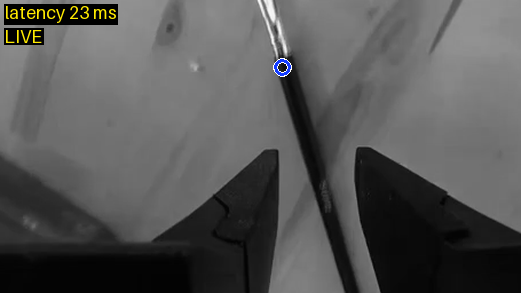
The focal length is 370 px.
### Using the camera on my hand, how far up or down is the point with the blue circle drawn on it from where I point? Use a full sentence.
The TCP, moving up or down in the tool frame to center on the point with the blue circle drawn on it, needs to go 2.3 centimeters up.

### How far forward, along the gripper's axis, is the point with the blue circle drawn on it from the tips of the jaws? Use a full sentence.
The fingertips would draw even with the point with the blue circle drawn on it after a forward move of 2.2 centimeters.

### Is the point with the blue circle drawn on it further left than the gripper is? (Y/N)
Y

